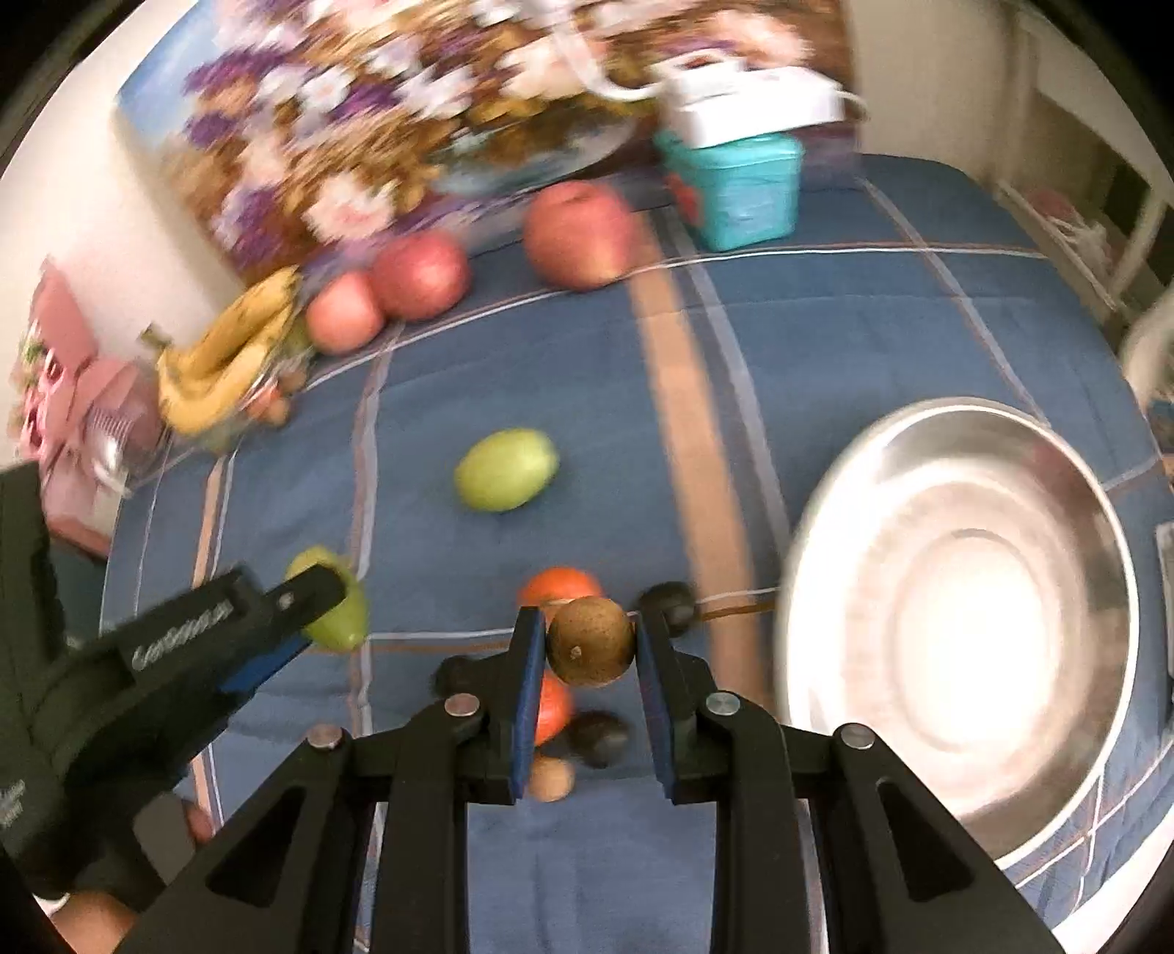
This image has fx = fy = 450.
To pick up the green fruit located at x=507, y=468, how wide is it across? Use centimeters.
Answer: Somewhere near 5.3 cm.
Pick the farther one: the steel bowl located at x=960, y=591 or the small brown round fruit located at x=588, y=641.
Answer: The steel bowl is the farther one.
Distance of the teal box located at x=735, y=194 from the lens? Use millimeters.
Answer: Depth: 227 mm.
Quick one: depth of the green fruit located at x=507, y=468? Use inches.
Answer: Roughly 8.4 in.
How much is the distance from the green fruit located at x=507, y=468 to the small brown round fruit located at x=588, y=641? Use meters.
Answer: It's about 0.122 m.
